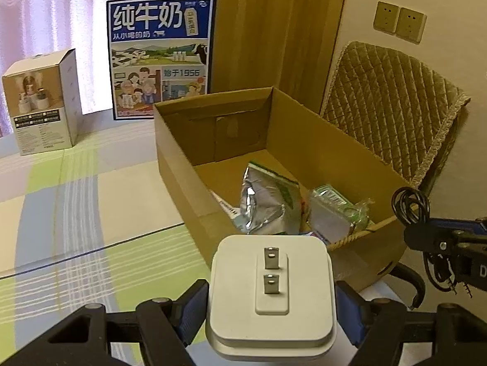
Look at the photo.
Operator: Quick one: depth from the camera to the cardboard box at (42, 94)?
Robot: Around 16.7 inches
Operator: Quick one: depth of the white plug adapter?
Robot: Around 5.1 inches
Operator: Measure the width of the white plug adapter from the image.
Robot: Around 2.2 inches
